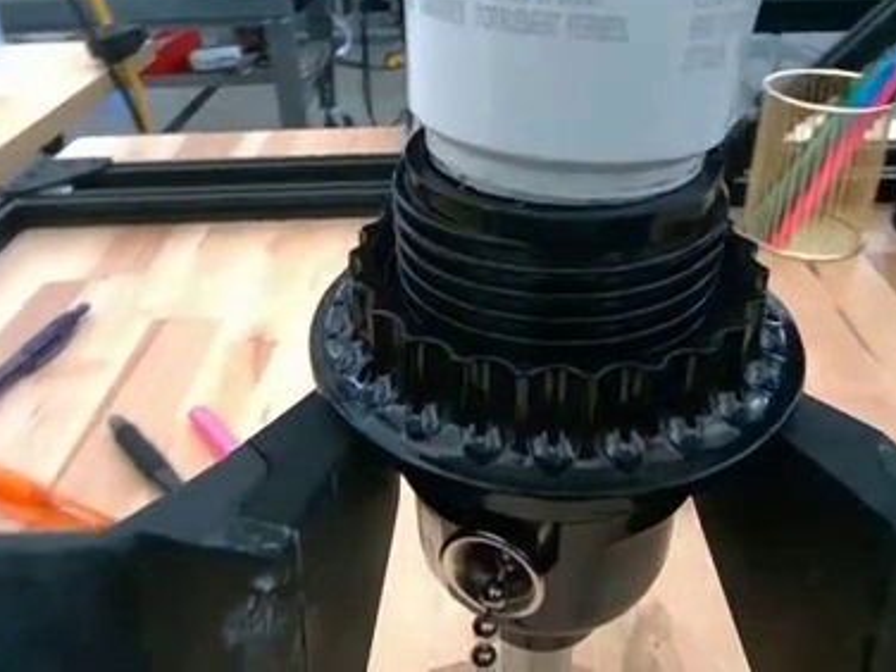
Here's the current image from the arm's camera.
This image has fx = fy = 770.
**Are my fingertips within 8.5cm of the black ribbed socket at (554,330)?**
Yes.

